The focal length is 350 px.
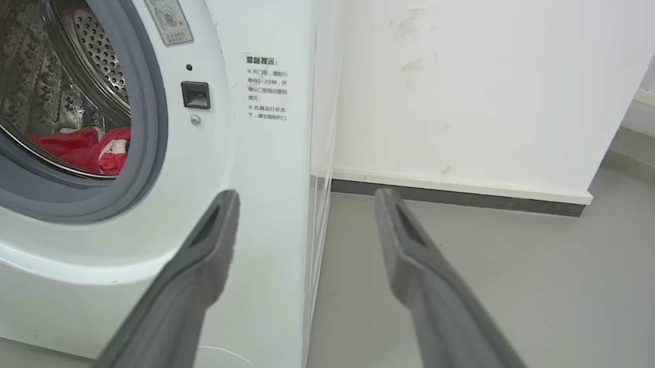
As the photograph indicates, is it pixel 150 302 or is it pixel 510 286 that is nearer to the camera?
pixel 150 302

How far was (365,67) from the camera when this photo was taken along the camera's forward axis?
822 millimetres

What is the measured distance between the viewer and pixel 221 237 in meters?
0.088

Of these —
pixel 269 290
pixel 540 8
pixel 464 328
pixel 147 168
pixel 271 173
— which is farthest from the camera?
pixel 540 8

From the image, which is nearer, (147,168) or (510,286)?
(147,168)

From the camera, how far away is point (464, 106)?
33.08 inches

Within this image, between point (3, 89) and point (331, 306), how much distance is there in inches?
27.63

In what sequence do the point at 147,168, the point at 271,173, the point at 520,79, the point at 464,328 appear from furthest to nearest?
the point at 520,79 > the point at 147,168 > the point at 271,173 > the point at 464,328

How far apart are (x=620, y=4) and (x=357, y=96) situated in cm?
55.2

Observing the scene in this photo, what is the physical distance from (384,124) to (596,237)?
0.607 metres

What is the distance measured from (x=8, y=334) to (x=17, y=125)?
355 mm

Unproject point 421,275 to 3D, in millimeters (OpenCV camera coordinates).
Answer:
(22, 21, 81)

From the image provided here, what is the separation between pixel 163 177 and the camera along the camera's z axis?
0.329 metres

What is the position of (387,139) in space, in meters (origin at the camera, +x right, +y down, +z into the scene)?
(0.155, -0.117, 0.916)

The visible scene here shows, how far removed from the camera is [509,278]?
77.3cm

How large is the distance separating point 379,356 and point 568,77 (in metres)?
0.712

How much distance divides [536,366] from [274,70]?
64.2 cm

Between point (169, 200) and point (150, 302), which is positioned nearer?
point (150, 302)

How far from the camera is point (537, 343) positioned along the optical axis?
64.2cm

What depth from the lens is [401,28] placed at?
766 millimetres

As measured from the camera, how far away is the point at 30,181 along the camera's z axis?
39.9 cm

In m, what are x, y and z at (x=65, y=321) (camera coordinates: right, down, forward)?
(-0.383, 0.202, 0.466)

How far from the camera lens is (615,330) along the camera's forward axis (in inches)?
26.36
